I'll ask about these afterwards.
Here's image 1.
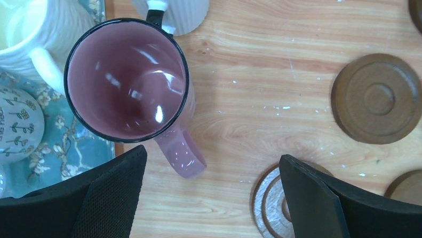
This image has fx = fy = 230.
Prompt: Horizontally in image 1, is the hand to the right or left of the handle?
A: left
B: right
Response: B

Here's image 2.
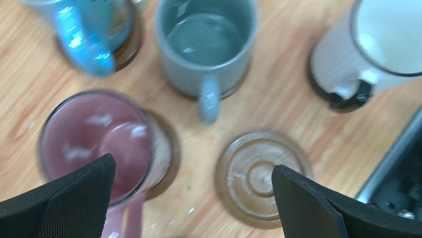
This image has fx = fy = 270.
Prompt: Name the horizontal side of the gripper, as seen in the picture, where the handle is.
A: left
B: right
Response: A

